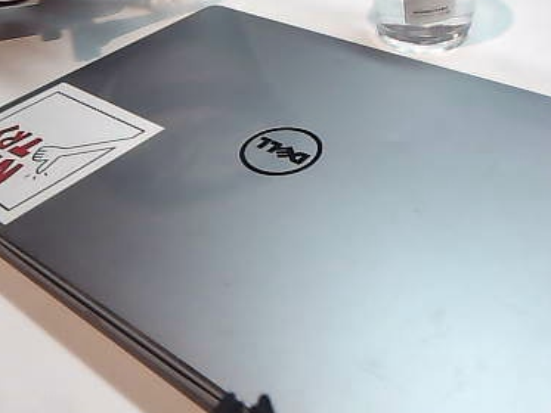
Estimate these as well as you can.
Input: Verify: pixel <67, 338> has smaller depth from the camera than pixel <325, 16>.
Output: Yes
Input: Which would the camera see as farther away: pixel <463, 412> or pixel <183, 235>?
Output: Pixel <183, 235>
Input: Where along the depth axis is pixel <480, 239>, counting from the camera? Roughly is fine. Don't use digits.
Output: Twenty-six centimetres
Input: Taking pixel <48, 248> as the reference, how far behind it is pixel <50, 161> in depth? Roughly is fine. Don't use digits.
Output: Five centimetres
